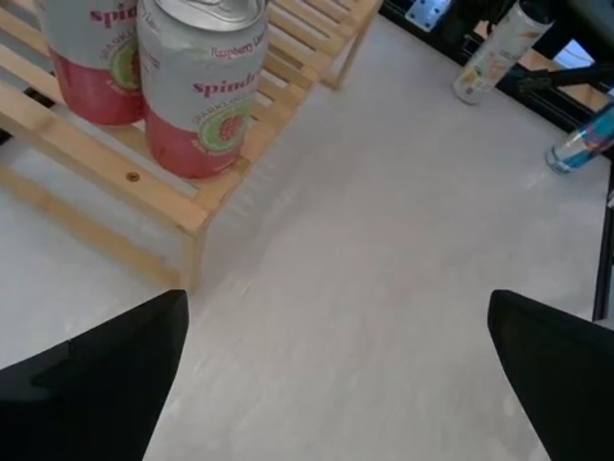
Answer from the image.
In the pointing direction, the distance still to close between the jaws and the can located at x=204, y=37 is 11.2 cm.
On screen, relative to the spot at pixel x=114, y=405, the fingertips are higher.
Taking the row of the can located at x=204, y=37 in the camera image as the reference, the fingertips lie below it.
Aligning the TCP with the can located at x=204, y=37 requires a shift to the left.
